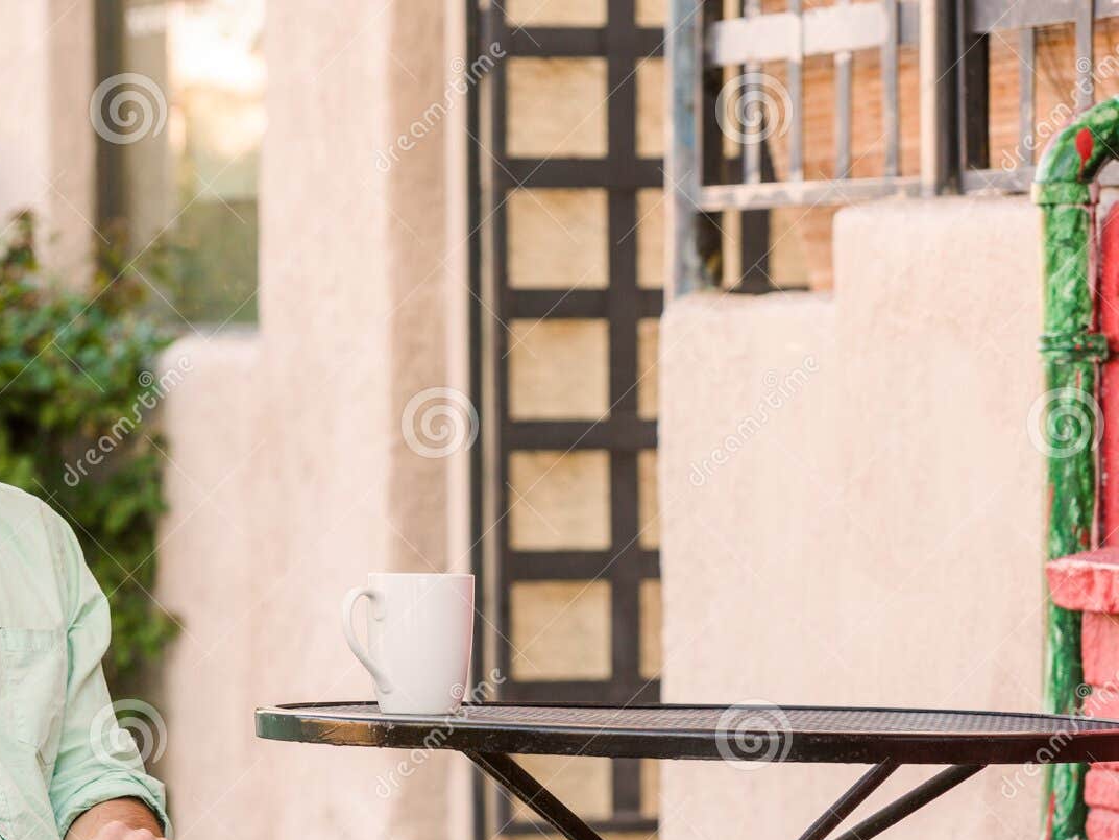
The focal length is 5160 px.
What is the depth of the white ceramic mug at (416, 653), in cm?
559.4
